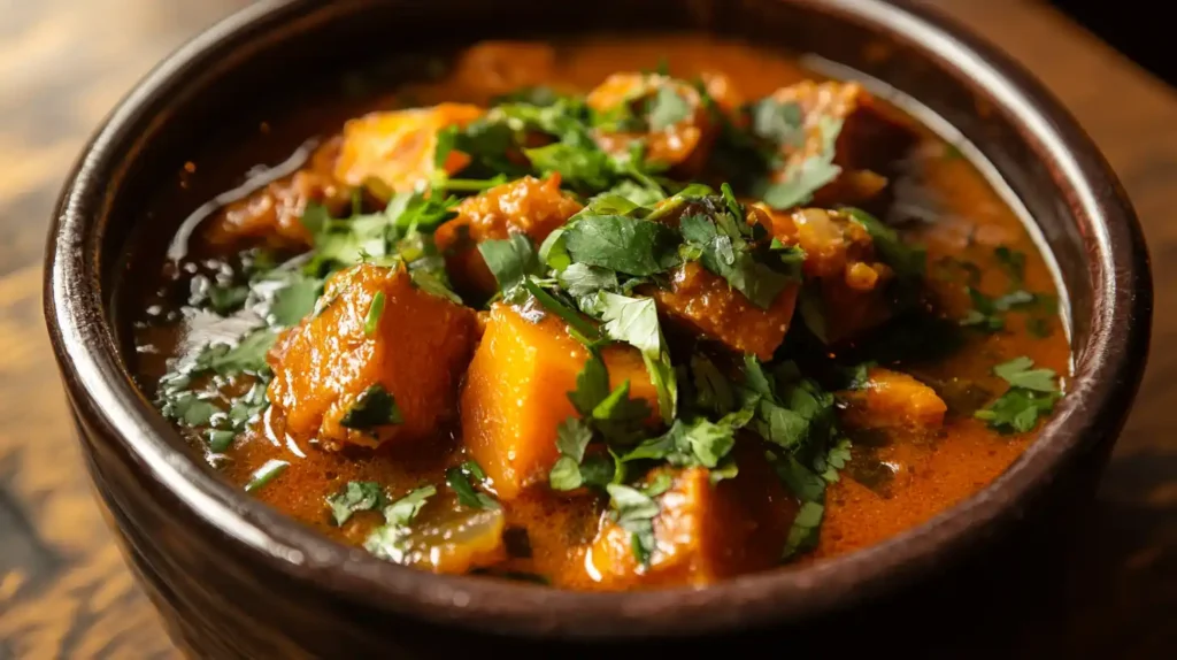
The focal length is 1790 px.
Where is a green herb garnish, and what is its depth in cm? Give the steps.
Position in the image: (1022, 397)
Endpoints: (993, 427), (1046, 368)
Size in pixels = √((1046 - 993)² + (427 - 368)²) = 79 px
Actual size ≈ 1.2 cm
Distance = focal length × actual size / size in pixels = 1790 × 1.2 / 79 = 27.2 cm
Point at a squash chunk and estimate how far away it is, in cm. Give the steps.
Position in the image: (372, 361)
Endpoints: (276, 408), (474, 312)
Size in pixels = √((474 - 276)² + (408 - 312)²) = 220 px
Actual size ≈ 3.2 cm
Distance = focal length × actual size / size in pixels = 1790 × 3.2 / 220 = 26.0 cm
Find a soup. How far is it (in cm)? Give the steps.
Position in the image: (604, 319)
Endpoints: (131, 312), (1056, 319)
Size in pixels = √((1056 - 131)² + (319 - 312)²) = 925 px
Actual size ≈ 13.8 cm
Distance = focal length × actual size / size in pixels = 1790 × 13.8 / 925 = 26.7 cm
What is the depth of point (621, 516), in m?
0.243
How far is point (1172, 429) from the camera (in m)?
0.316
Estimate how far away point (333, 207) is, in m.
0.306
